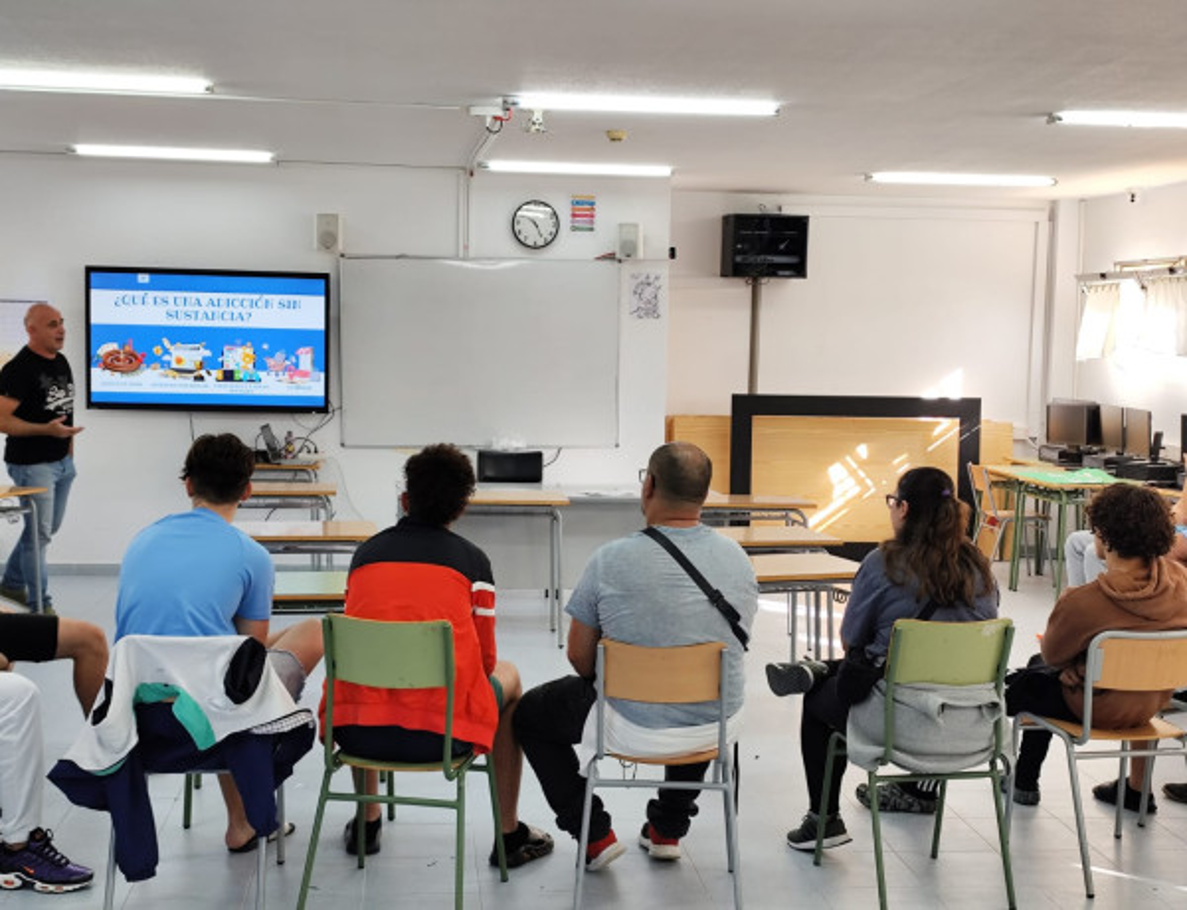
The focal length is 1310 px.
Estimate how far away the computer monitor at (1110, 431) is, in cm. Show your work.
Edges: (1112, 405), (1112, 451)
Actual span ≈ 31.9 cm
Span in pixels = 451 - 405 = 46 px
Distance from the camera = focal length × actual span / span in pixels = 1310 × 31.9 / 46 = 908.5 cm
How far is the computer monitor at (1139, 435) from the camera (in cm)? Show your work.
Edges: (1138, 408), (1138, 456)
Actual span ≈ 32.2 cm
Span in pixels = 456 - 408 = 48 px
Distance from the camera = focal length × actual span / span in pixels = 1310 × 32.2 / 48 = 878.8 cm
